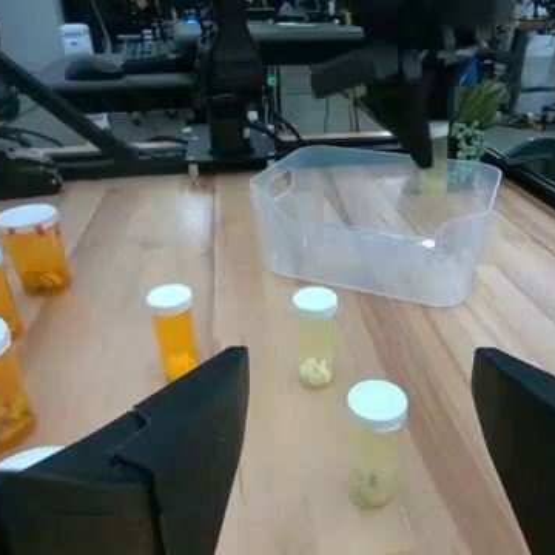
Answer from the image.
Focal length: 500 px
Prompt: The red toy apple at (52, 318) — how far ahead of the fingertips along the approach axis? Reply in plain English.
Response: I can't see the red toy apple here.

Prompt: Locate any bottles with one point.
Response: (373, 440)

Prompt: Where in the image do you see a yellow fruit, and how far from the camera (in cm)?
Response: I can't spot any yellow fruit.

